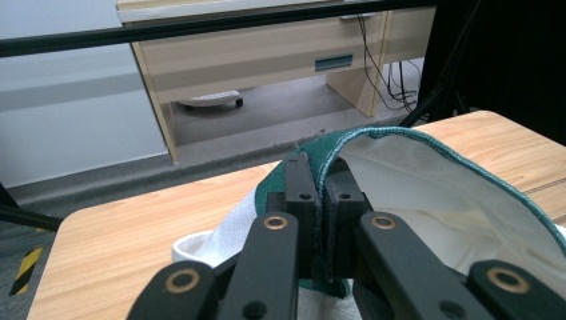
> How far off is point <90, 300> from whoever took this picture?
About 30.8 cm from the camera.
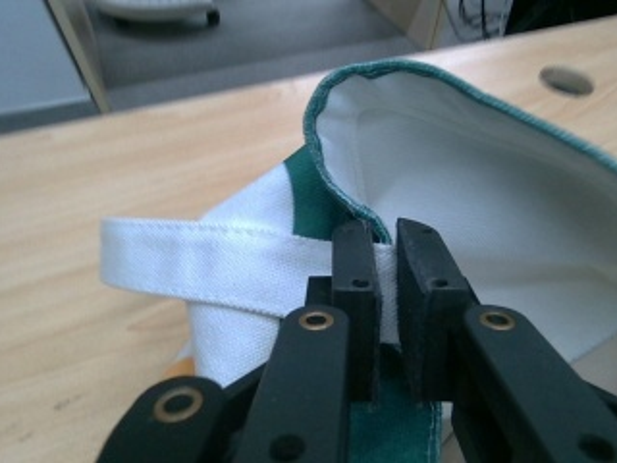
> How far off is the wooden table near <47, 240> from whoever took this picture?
About 24.4 cm from the camera.
